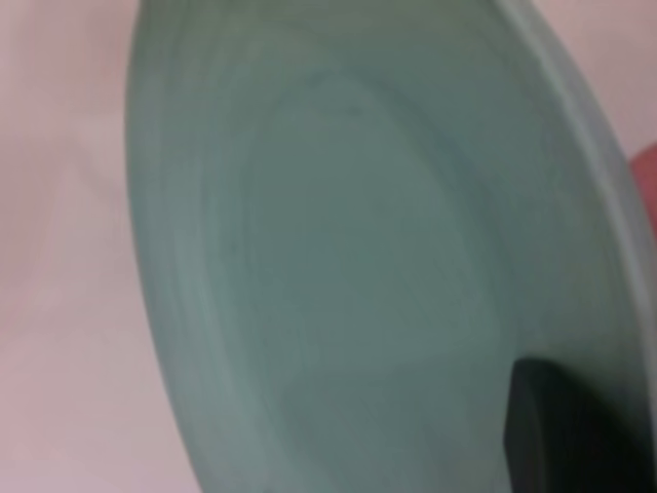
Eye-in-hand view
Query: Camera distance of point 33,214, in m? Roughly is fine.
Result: It's about 0.33 m away.
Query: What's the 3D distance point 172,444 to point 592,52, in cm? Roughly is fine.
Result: About 32 cm apart.
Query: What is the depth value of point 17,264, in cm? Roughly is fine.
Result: It's roughly 32 cm from the lens.
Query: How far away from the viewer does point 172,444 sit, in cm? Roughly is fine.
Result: Maybe 31 cm.
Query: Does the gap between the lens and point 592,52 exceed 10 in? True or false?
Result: true
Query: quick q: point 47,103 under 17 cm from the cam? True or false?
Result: false
